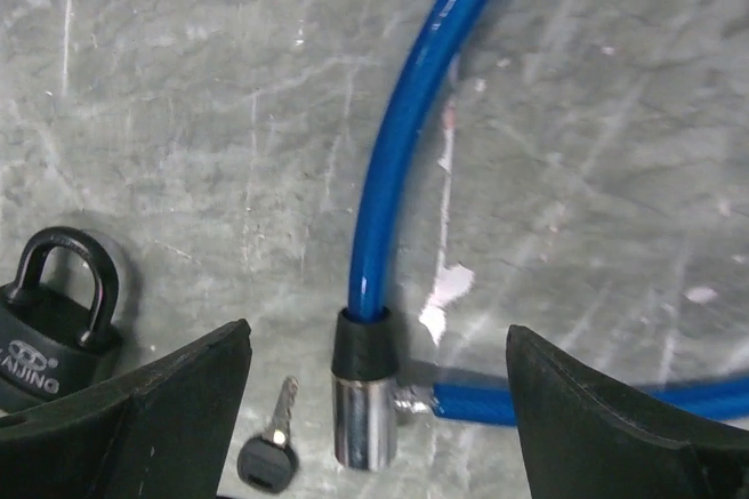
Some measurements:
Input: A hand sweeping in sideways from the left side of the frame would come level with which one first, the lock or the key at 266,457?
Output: The lock.
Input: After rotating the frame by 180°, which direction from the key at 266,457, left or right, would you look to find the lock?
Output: Right.
